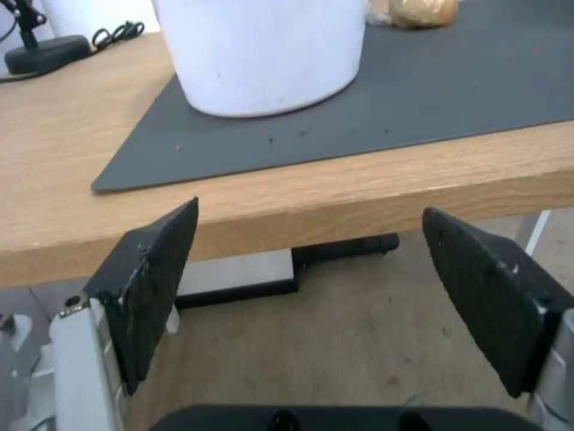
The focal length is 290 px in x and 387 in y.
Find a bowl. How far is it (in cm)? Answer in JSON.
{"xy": [263, 54], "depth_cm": 23.4}
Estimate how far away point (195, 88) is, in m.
0.271
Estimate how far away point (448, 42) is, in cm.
37.0
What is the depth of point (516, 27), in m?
0.380
